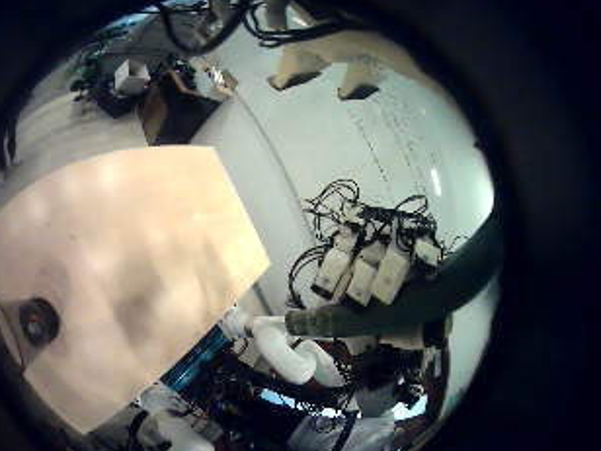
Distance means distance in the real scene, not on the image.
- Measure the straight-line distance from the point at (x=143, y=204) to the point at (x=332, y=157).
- 107.9 cm
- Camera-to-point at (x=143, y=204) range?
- 28.3 cm
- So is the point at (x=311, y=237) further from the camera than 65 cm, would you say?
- yep
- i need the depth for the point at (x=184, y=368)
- 23.8 cm
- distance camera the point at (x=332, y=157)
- 101.2 cm
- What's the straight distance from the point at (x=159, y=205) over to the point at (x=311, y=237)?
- 104.4 cm
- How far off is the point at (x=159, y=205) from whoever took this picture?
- 33.4 cm
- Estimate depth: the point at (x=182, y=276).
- 34.2 cm
